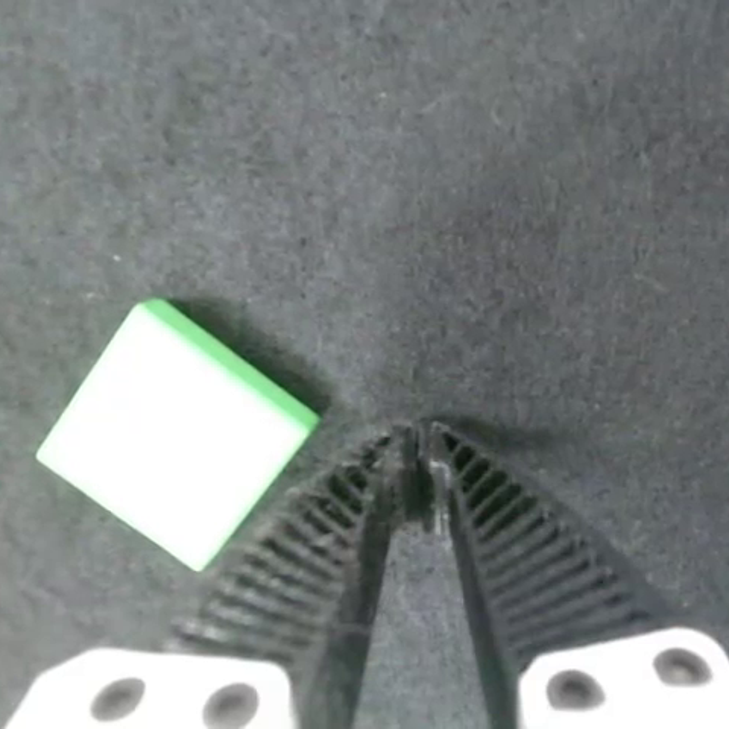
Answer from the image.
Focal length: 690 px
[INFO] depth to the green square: 11.7 cm
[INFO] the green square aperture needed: 3.5 cm
